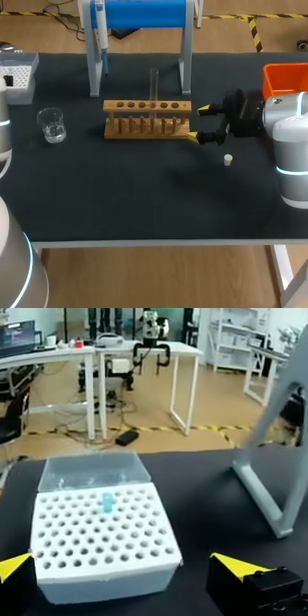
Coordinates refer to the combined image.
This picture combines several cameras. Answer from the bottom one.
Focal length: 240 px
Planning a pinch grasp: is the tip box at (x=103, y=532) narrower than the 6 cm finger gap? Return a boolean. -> False
